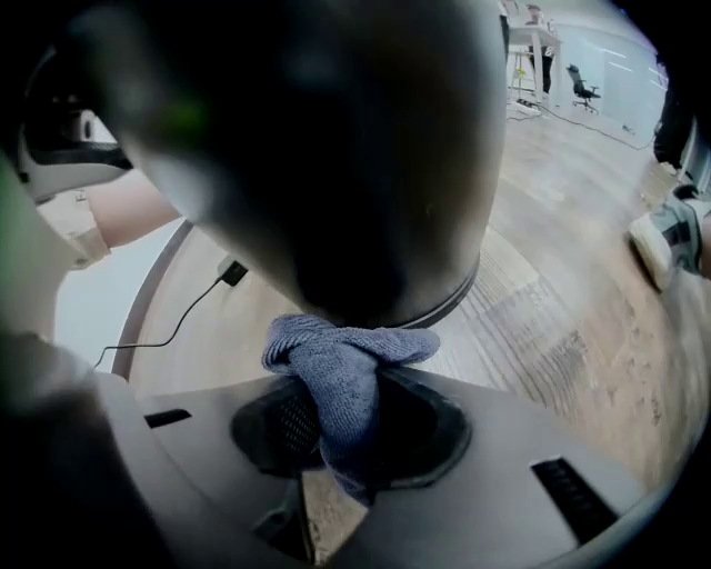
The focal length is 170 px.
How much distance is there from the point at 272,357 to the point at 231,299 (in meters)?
0.23

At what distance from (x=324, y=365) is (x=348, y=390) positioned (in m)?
0.02

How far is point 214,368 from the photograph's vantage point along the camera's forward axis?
0.586 ft

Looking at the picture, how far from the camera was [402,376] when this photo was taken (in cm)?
8.0

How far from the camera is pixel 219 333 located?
20.9cm

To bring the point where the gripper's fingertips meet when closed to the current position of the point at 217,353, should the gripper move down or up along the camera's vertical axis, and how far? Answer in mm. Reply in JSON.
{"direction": "down", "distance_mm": 52}

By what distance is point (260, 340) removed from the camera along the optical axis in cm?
17.8

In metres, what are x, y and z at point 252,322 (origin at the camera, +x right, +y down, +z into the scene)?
(-0.134, 0.055, 0.197)

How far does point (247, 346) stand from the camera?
0.592 ft

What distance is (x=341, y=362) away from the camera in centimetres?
7.5

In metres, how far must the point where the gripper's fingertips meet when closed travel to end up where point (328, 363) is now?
0.04

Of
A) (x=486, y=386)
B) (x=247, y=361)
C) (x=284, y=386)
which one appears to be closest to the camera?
(x=284, y=386)

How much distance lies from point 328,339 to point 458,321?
106 mm

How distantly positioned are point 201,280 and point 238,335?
26.5 centimetres

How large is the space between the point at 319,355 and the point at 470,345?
0.371ft

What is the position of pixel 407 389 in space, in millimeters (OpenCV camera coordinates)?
(25, 51, 69)

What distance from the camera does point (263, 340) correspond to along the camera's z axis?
0.18 metres

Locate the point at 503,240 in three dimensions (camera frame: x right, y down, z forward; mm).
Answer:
(157, -43, 139)

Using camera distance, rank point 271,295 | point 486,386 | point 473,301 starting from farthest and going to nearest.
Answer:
point 271,295, point 473,301, point 486,386

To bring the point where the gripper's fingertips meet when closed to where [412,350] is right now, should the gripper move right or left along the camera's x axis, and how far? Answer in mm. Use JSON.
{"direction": "right", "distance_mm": 41}

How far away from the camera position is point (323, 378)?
0.233 ft

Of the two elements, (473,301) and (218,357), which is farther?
(218,357)

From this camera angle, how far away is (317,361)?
0.07 m

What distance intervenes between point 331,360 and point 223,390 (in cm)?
5.2

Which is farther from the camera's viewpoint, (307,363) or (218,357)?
(218,357)

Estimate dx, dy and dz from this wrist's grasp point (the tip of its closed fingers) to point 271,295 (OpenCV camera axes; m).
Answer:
(-0.104, -0.034, 0.105)

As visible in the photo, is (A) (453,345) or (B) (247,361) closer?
(A) (453,345)
